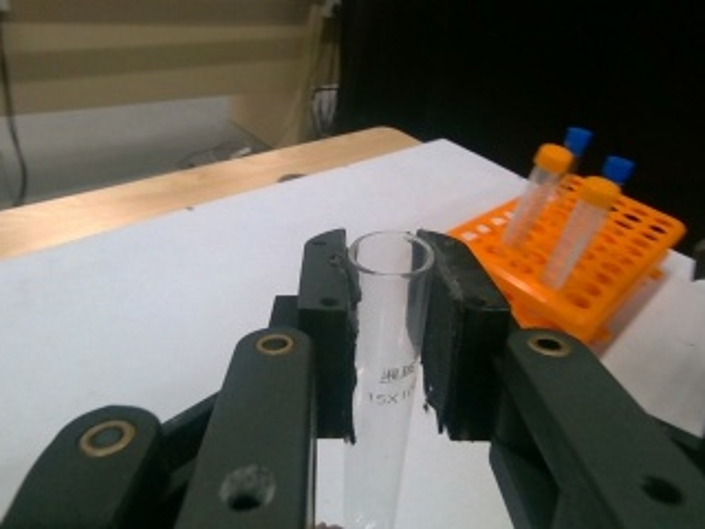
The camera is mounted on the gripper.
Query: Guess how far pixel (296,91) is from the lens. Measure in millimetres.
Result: 1848 mm.
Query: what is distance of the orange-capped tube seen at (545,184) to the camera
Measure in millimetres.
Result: 335 mm.
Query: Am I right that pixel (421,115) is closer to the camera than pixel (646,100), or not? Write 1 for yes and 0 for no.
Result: 0
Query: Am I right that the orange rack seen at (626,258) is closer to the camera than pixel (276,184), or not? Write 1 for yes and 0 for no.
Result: 1
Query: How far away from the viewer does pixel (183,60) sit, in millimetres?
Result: 1491 mm.
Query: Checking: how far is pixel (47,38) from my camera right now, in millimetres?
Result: 1207 mm.
